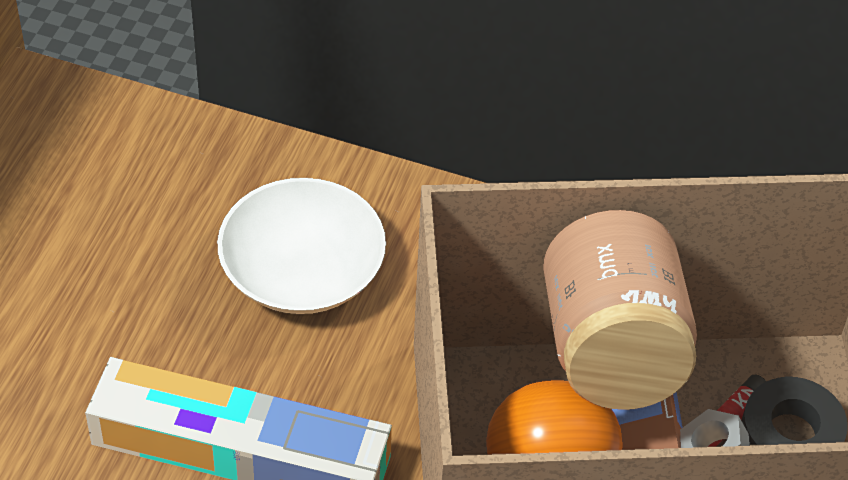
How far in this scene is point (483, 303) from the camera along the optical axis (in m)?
1.291

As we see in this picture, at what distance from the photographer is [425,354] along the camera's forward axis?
47.43 inches

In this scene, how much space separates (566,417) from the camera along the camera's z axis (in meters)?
1.169

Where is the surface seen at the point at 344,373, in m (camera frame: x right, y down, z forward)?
(-0.054, 0.090, 1.316)

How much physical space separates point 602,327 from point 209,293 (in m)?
0.332

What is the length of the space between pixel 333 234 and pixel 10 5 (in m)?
0.310

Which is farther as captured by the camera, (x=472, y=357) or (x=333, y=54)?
(x=333, y=54)

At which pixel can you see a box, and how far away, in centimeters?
(230,429), 123.9 centimeters

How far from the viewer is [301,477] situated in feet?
4.056

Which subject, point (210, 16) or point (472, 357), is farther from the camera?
point (210, 16)

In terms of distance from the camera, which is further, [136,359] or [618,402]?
[136,359]

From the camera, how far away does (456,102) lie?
1886 millimetres

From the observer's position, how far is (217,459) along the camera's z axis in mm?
1246

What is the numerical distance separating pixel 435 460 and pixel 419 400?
0.478 ft

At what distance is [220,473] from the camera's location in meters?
1.259

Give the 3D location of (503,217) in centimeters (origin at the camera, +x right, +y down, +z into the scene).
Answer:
(5.0, -1.4, 122.0)

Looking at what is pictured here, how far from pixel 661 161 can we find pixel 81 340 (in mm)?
710

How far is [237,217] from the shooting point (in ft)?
4.469
